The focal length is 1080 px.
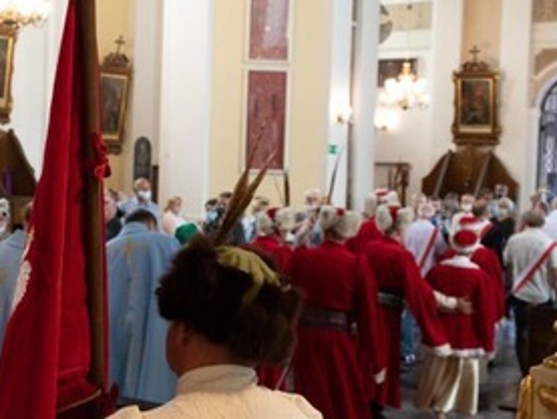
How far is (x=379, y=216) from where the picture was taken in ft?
27.3

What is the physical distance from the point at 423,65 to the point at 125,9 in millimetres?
7876

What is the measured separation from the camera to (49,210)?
2177 millimetres

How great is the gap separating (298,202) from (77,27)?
12648 millimetres

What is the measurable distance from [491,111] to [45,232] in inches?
758

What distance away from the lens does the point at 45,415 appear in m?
2.05

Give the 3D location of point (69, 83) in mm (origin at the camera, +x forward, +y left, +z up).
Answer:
(2274, 446, 270)

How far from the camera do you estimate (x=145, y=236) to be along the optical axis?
586cm

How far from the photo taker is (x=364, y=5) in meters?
15.4

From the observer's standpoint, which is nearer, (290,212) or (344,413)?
(344,413)

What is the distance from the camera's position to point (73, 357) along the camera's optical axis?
230 cm

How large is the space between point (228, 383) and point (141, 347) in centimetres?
387

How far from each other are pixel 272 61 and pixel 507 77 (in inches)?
303

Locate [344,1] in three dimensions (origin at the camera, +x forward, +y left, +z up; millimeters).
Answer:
(14891, -860, 2799)

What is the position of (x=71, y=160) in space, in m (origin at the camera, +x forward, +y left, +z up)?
(2.26, 0.44, 0.11)

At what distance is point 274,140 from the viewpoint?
48.1 ft

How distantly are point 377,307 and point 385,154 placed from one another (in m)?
16.2

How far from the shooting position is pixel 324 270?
23.3ft

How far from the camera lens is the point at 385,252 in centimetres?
791
